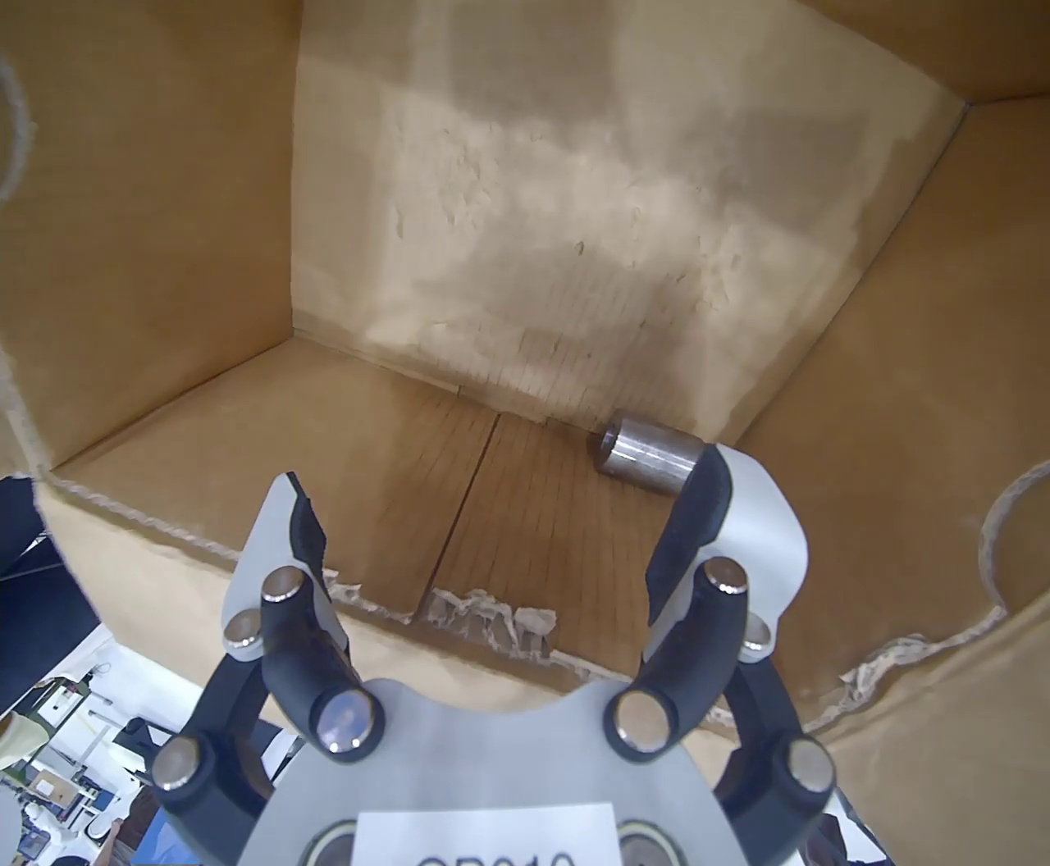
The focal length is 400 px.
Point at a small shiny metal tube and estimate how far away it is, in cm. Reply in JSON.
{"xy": [647, 458], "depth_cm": 22.8}
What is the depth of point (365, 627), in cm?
14.1
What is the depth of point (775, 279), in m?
0.195
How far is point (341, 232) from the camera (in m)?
0.220
